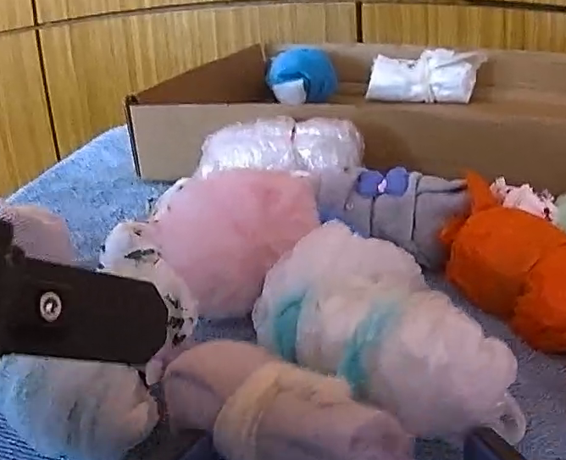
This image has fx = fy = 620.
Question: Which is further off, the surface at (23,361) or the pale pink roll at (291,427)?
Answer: The surface at (23,361)

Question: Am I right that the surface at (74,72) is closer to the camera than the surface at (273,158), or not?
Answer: No

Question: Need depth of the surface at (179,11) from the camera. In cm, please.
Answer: About 54 cm

